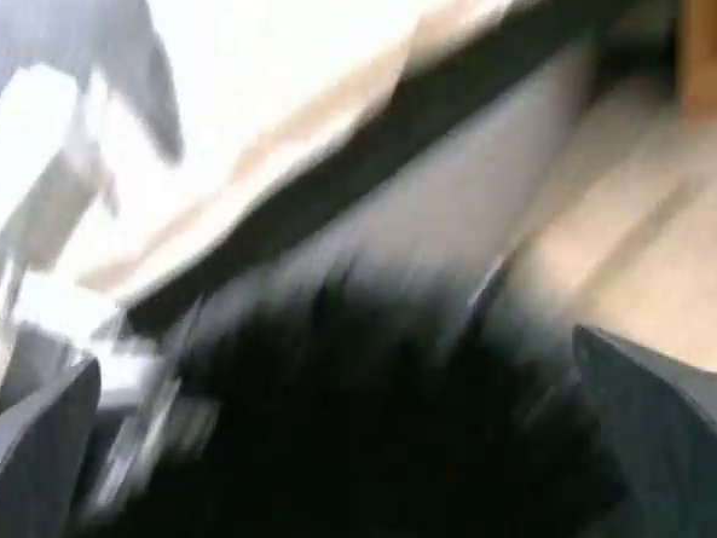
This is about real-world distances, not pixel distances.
The segment joining point column 616, row 70 and point column 206, row 115 has a length of 112.9 centimetres.
The vector from point column 457, row 29 to point column 300, row 214 has a length of 28.6 centimetres.
Of point column 454, row 68 and point column 206, row 115, the shallower in depth is point column 206, row 115.
From the viewpoint of this photo, point column 616, row 70 is 139.9 centimetres away.
Seen from the camera, point column 300, row 214 lies at a depth of 71.7 centimetres.
As far as I can tell, point column 457, row 29 is 80.5 centimetres from the camera.
Point column 116, row 125 appears at a camera distance of 49.9 centimetres.
As the crow flies, point column 454, row 68 to point column 373, row 96 is 20.6 centimetres.
